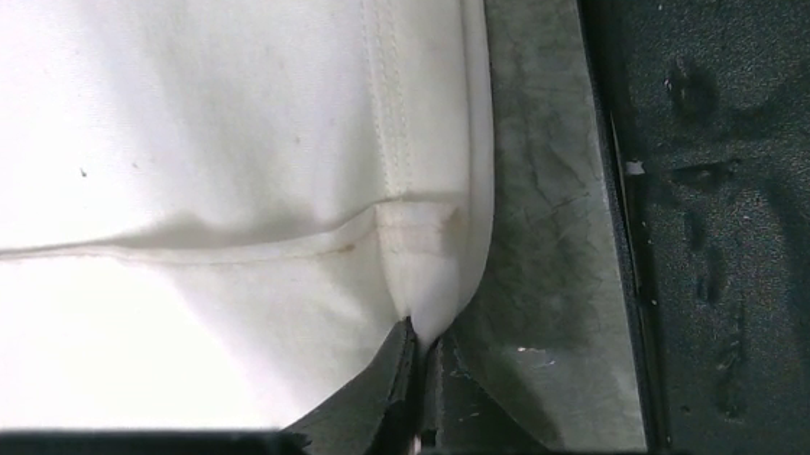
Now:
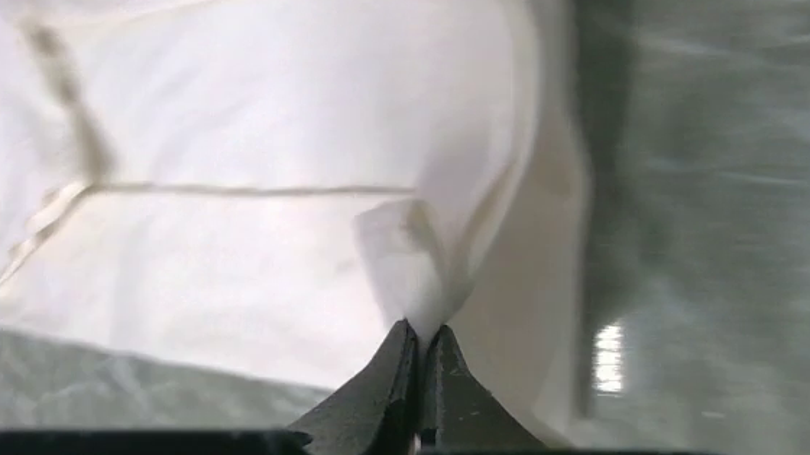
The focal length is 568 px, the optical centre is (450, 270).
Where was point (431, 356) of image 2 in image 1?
on the gripper
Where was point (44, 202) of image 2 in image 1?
out of view
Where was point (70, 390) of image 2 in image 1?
out of view
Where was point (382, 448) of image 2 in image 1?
on the gripper
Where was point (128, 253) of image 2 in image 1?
out of view
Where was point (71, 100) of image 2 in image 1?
out of view
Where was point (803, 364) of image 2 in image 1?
hidden
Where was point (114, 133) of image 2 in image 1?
out of view
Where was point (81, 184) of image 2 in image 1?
out of view
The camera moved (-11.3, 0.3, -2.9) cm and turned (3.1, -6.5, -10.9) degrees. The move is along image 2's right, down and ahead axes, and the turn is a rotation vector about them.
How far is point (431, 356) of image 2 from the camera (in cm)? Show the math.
Same point in image 1: it moves with the camera, so can't triangulate
Estimated depth ≈ 12.1 cm
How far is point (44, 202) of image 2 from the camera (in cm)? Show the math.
Same point in image 1: out of view, so can't triangulate
Estimated depth ≈ 33.9 cm
